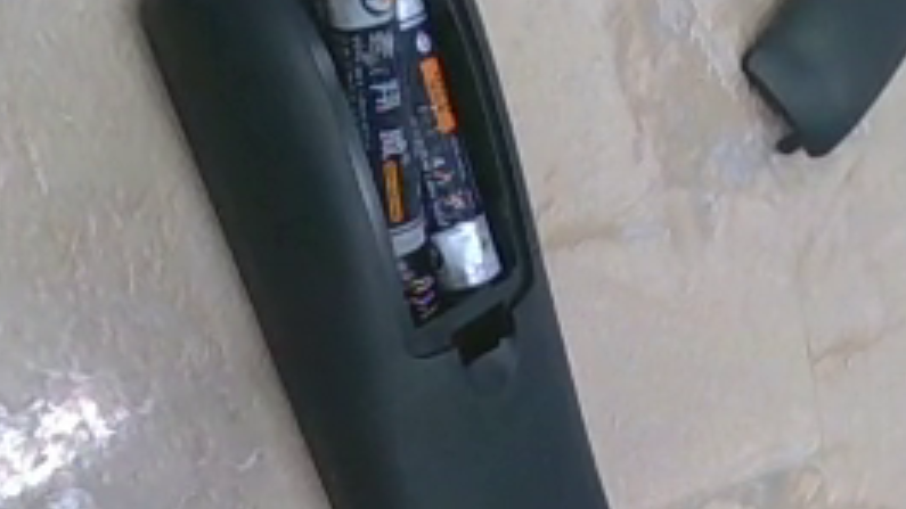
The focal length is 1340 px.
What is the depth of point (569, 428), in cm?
21.2
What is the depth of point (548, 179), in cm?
22.7
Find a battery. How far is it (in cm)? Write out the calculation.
Position in the image: (456, 220)
Edge pixels: (397, 18), (474, 284)
Apparent size = √((474 − 397)² + (284 − 18)²) = 277 px
True size ≈ 3.9 cm
Depth = focal length × true size / apparent size = 1340 × 3.9 / 277 = 18.9 cm
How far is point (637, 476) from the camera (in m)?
0.248
